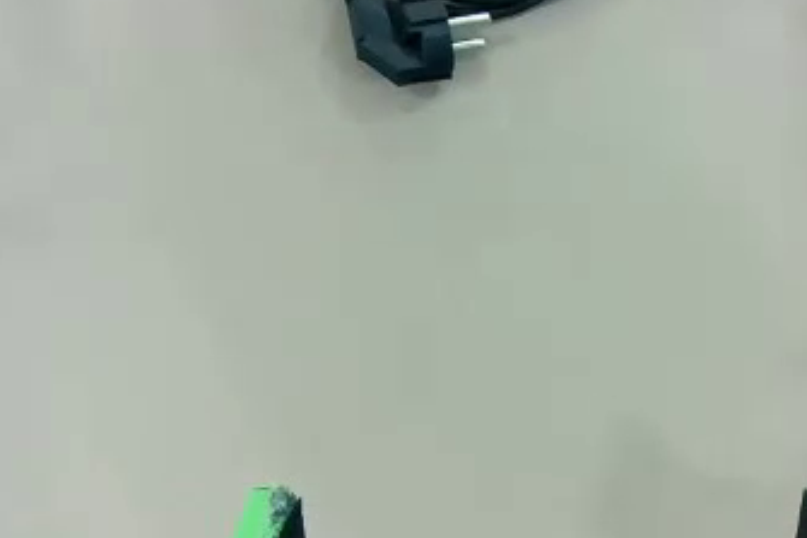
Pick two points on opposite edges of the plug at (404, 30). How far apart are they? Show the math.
Physical span ≈ 3.4 cm
Edges: (388, 78), (415, 1)
Apparent span = √((415 − 388)² + (78 − 1)²) = 82 px
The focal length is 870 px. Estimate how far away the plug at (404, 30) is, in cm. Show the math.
Depth = focal length × physical span ÷ apparent span = 870 × 3.4 ÷ 82 = 36.1 cm
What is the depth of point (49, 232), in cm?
34.7
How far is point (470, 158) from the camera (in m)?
0.369
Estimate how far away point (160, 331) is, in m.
0.351
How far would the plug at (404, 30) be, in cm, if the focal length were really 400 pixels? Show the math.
Depth = focal length × physical span ÷ apparent span = 400 × 3.4 ÷ 82 = 16.6 cm
